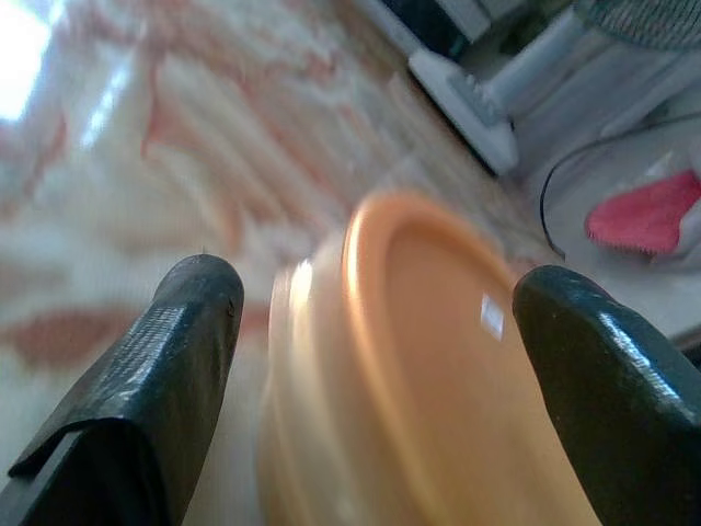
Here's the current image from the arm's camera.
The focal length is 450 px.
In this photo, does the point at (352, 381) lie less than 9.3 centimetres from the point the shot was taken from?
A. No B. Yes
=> B.
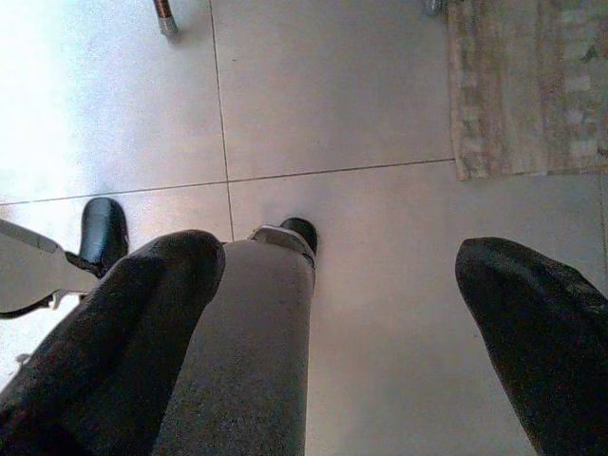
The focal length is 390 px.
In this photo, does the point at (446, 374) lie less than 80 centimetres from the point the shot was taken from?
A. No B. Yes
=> B.
